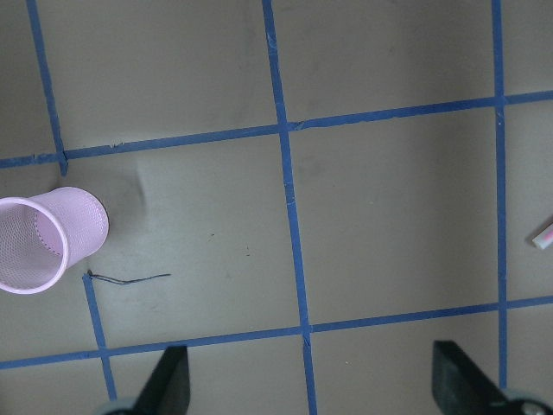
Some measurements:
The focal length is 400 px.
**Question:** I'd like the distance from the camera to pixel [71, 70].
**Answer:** The camera is 0.424 m from pixel [71, 70].

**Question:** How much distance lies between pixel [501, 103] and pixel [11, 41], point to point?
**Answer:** ~0.525 m

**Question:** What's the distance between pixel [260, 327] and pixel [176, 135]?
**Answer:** The distance is about 0.243 m.

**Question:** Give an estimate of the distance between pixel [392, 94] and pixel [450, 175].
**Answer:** I'd say 0.111 m.

